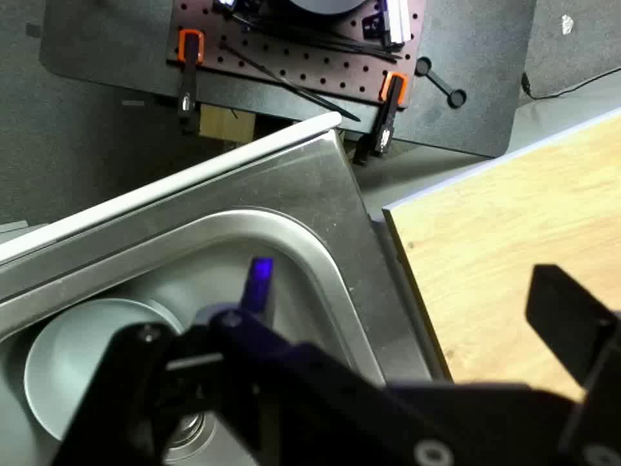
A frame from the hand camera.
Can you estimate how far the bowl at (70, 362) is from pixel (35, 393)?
approx. 0.049 m

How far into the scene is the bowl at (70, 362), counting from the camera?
approx. 0.560 m

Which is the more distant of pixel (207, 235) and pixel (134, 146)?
pixel (134, 146)

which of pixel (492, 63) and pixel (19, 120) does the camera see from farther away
pixel (19, 120)

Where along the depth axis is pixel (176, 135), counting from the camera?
approx. 1.401 m

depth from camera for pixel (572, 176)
approx. 0.490 m

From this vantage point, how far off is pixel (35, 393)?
approx. 0.521 m

